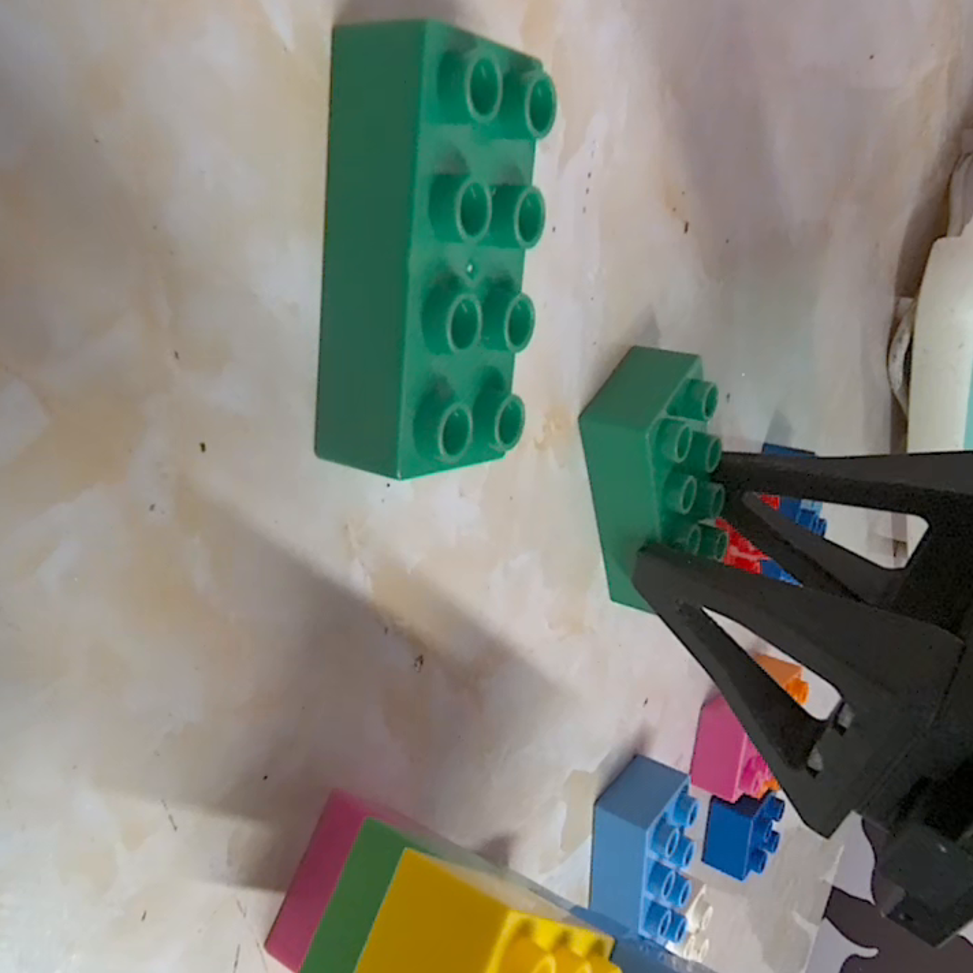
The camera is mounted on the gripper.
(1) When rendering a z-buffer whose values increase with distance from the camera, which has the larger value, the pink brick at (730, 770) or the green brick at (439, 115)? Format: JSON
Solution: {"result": "the pink brick"}
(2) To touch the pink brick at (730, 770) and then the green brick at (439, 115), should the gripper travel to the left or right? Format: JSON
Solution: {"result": "left"}
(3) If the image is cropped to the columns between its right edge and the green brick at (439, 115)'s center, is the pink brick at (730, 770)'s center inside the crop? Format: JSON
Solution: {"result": "yes"}
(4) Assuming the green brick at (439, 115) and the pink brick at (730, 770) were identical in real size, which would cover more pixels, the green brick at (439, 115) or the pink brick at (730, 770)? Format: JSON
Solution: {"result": "the green brick"}
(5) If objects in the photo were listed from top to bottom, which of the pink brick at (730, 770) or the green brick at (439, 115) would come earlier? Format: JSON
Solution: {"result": "the green brick"}
